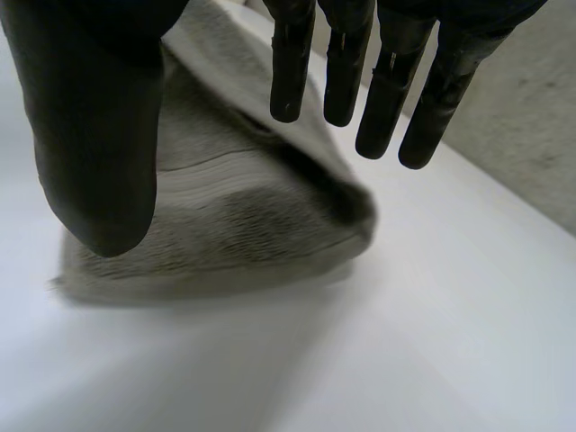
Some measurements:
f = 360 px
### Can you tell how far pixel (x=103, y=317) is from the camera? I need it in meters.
about 0.205m

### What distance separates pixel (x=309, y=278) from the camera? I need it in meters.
about 0.280m

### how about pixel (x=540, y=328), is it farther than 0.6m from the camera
no

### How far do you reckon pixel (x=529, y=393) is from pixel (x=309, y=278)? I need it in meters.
about 0.202m

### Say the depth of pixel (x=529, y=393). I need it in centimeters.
about 28.4cm

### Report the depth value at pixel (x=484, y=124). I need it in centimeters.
about 63.7cm

